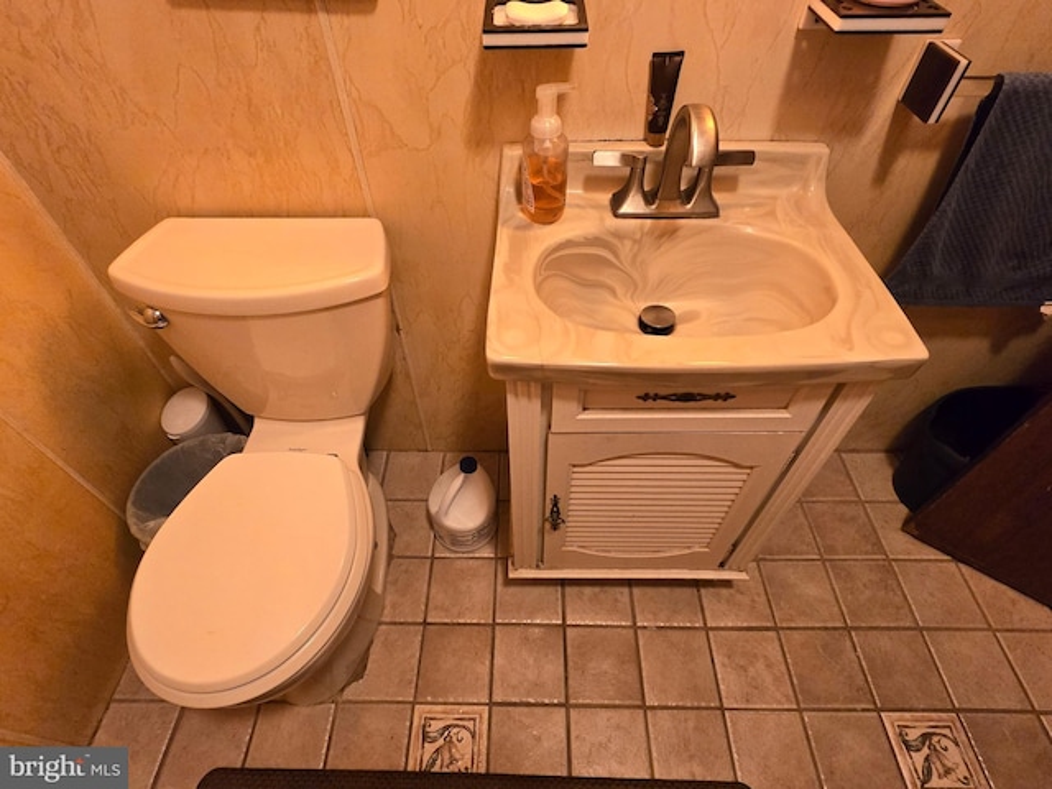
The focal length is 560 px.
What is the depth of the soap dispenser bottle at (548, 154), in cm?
82.2
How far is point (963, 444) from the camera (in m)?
1.298
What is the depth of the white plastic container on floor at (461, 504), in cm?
129.6
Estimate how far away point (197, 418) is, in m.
1.217
